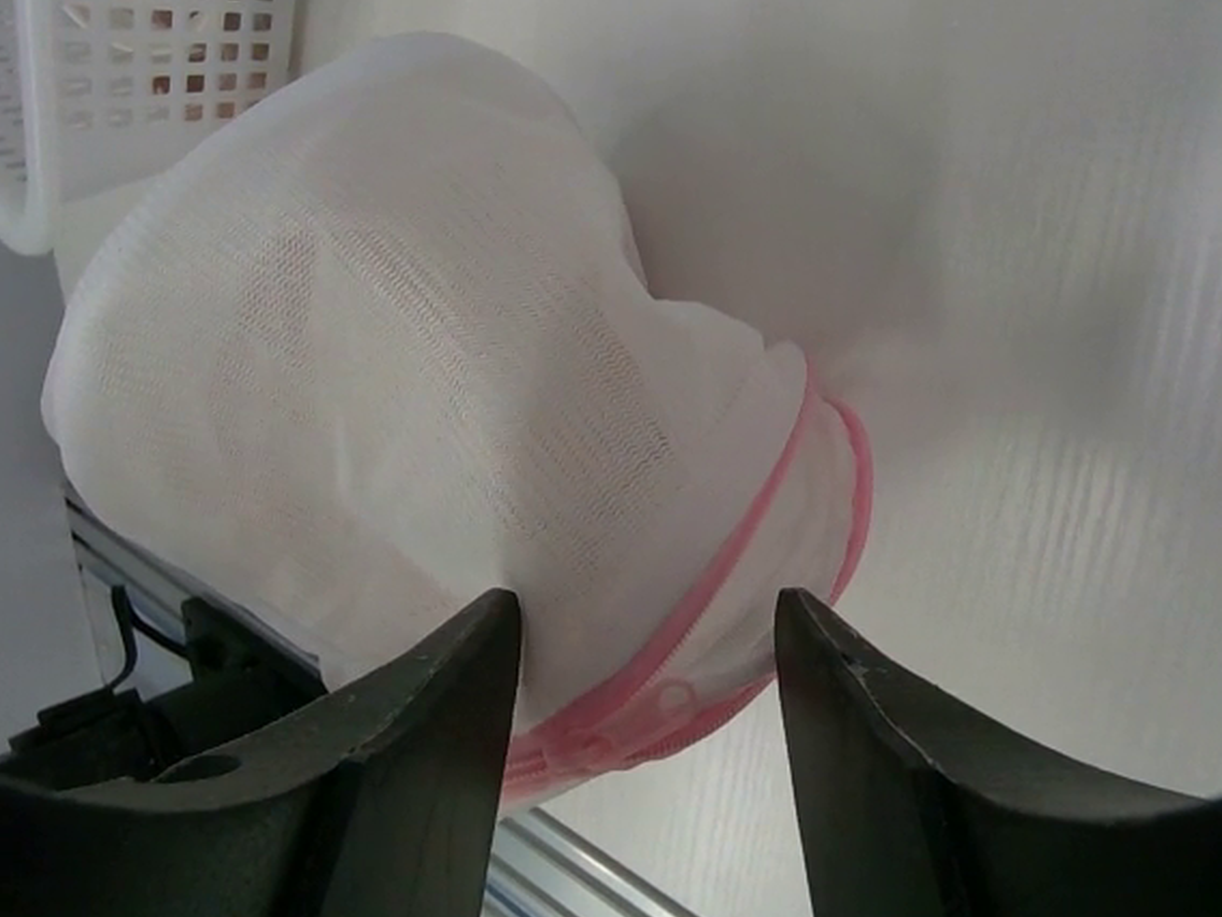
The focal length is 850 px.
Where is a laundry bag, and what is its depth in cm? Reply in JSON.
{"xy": [373, 377], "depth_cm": 15.1}
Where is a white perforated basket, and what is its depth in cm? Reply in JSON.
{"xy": [115, 65], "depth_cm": 26.4}
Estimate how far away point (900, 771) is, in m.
0.073
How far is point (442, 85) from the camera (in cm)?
15.6
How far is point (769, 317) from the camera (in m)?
0.232
